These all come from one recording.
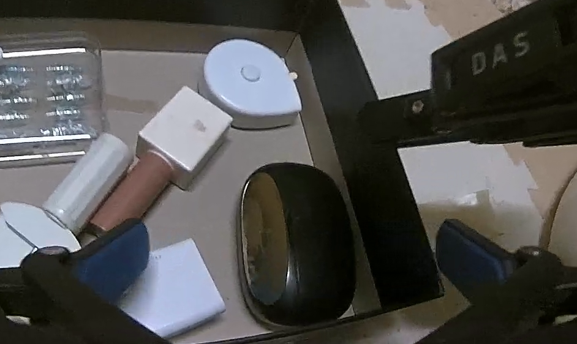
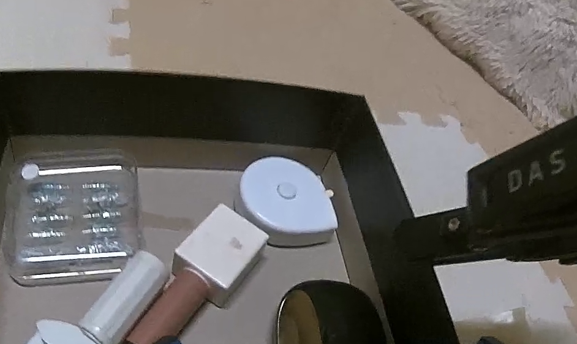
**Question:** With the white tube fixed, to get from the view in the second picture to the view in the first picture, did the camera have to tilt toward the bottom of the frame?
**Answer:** yes

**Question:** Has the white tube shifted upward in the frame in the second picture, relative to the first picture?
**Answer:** no

